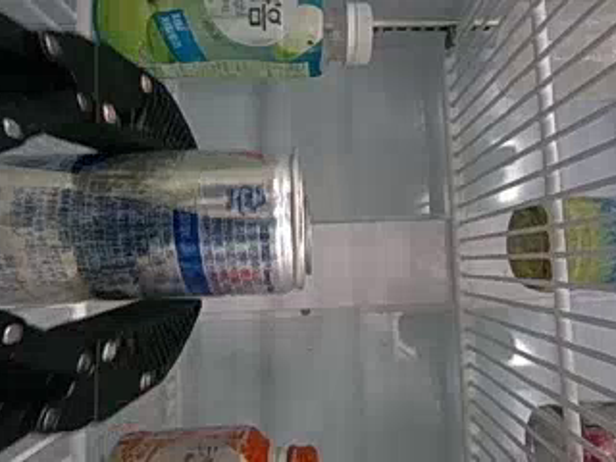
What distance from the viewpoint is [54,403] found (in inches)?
4.10

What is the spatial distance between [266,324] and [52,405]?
32.4 centimetres

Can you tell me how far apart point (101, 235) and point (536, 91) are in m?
0.248

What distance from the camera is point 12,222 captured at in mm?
132

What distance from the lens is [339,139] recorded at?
433mm

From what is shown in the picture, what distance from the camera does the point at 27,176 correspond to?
0.454ft

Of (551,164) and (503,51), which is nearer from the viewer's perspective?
(551,164)

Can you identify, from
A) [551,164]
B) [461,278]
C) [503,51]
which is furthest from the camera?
[461,278]

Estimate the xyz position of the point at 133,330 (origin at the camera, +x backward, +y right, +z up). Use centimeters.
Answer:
(-13.1, -5.3, -3.0)

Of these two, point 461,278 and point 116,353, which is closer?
point 116,353

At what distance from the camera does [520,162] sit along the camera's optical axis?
415mm

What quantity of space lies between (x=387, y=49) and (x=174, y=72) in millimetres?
236

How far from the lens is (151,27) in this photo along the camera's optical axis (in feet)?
0.868

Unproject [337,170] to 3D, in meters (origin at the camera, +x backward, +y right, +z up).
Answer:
(-0.430, 0.031, 0.063)

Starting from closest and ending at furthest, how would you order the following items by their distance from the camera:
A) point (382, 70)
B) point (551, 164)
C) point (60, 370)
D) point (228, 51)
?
point (60, 370) → point (551, 164) → point (228, 51) → point (382, 70)

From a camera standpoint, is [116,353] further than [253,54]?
No

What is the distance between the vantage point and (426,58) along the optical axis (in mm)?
431

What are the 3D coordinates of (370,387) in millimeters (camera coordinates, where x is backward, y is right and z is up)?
(-416, 63, -158)

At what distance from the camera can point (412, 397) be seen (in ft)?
1.355

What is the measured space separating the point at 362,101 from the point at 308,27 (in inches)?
7.04

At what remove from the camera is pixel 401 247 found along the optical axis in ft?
1.348

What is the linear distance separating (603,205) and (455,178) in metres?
0.175

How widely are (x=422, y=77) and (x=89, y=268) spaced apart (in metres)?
0.391
